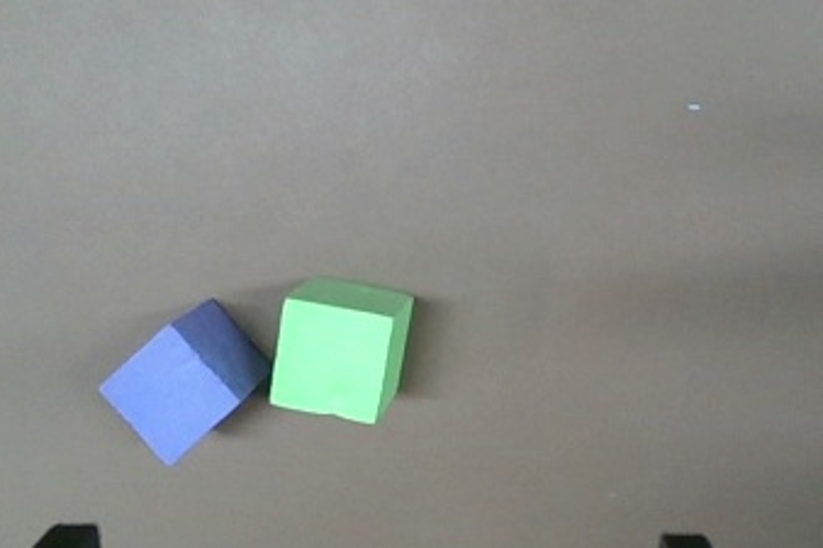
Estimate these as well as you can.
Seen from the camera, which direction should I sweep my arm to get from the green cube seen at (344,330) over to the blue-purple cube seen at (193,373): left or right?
left

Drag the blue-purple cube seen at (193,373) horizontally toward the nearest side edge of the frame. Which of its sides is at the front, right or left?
left

